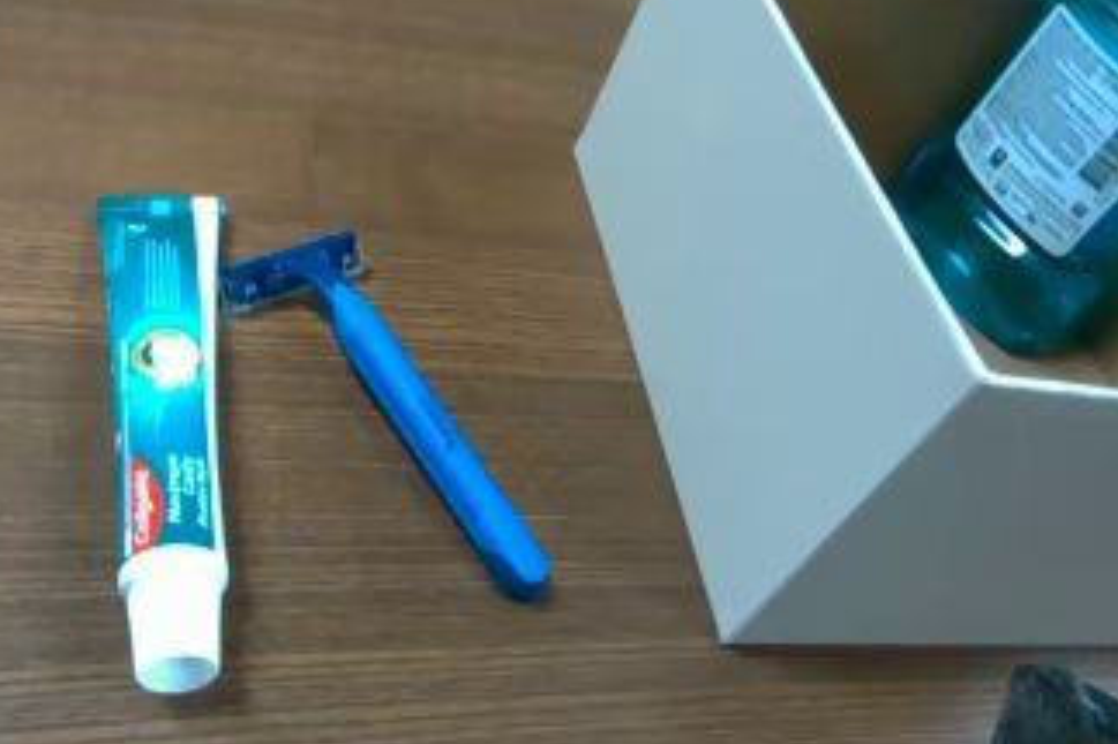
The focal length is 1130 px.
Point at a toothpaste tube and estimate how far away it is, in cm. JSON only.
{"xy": [160, 230], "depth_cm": 28.9}
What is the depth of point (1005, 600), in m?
0.265
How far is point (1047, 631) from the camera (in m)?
0.284
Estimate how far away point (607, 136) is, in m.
0.355
